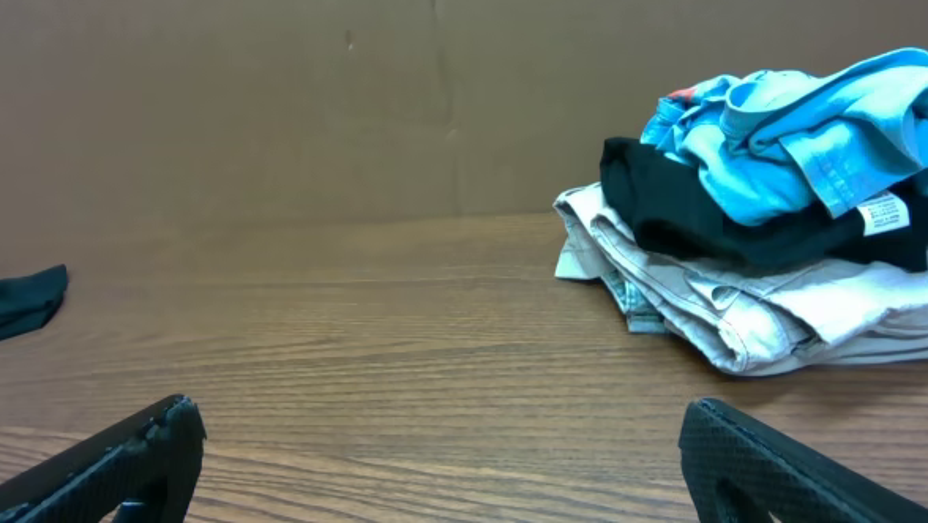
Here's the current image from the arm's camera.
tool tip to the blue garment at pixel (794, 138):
31 centimeters
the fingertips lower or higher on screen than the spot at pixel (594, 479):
higher
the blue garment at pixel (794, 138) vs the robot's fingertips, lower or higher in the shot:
higher
